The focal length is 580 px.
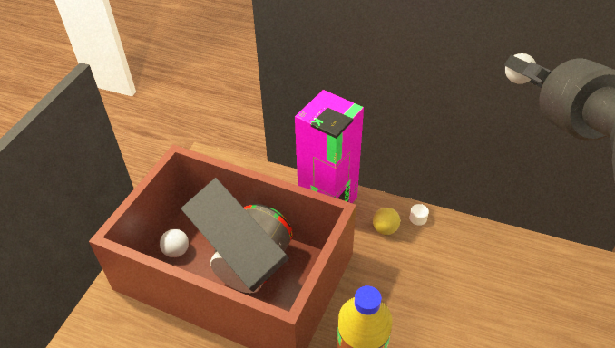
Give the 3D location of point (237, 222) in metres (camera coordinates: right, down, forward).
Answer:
(-0.095, 0.065, 0.783)

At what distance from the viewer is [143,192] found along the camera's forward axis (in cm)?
83.3

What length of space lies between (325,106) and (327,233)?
18.6 centimetres

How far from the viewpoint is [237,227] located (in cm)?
78.1

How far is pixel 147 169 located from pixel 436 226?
4.727ft

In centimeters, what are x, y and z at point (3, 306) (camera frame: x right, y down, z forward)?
(-51.2, 22.4, 98.1)

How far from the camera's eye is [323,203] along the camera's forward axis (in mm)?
812

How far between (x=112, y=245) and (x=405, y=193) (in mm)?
822

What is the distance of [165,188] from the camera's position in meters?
0.885

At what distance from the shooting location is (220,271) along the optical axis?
824 millimetres

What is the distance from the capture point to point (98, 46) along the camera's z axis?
2.263 m

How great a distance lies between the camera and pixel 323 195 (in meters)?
0.817

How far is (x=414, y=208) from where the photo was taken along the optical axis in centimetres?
92.4

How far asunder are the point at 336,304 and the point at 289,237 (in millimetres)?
117

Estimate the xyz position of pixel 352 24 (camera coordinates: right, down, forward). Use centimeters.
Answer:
(8.7, -29.0, 113.4)

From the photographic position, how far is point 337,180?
86.3 cm

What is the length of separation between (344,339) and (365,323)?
0.143ft
